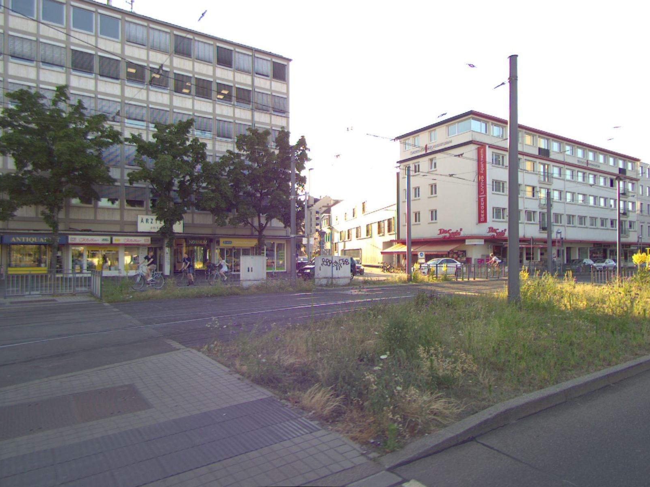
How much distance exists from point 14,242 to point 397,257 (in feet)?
126

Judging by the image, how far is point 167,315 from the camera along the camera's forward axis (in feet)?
31.9

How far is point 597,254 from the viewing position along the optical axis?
189 feet

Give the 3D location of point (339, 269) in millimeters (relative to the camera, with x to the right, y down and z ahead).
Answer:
(720, 1284, 20823)

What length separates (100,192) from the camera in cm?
2896

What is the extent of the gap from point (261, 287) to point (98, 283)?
6.13 meters

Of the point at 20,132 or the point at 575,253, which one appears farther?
the point at 575,253

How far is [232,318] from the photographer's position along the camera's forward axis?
9573 millimetres

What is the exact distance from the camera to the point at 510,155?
10659 millimetres

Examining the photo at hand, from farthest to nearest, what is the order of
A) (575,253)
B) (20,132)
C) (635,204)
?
(635,204), (575,253), (20,132)

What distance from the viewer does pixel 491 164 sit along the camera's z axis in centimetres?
4368

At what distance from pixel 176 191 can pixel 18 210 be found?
10571 mm

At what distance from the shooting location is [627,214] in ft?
206

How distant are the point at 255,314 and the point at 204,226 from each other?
983 inches

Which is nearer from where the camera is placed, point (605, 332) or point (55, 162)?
point (605, 332)

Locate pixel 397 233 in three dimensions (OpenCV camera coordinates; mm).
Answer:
(8914, -1150, 49964)

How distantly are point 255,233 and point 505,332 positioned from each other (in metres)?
28.9

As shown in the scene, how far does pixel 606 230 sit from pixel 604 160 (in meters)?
9.68

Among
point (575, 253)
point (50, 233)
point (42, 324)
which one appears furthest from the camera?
point (575, 253)

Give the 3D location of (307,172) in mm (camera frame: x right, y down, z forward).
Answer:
(-1476, -5667, 33260)

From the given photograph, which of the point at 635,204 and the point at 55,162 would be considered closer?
the point at 55,162

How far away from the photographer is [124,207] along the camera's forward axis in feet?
98.1

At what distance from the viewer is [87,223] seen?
28.5 meters
